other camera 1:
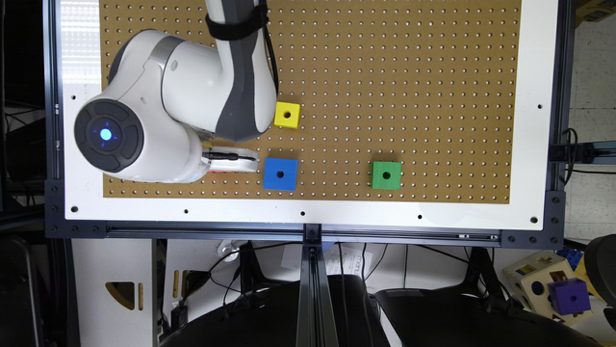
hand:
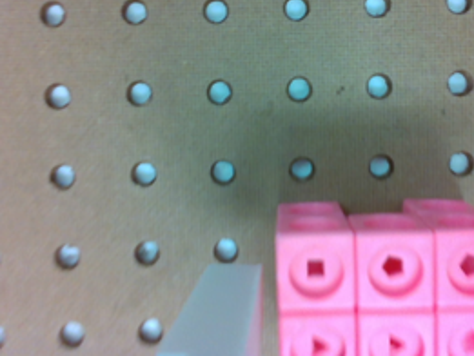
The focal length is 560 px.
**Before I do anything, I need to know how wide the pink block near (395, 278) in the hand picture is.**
1.9 cm.

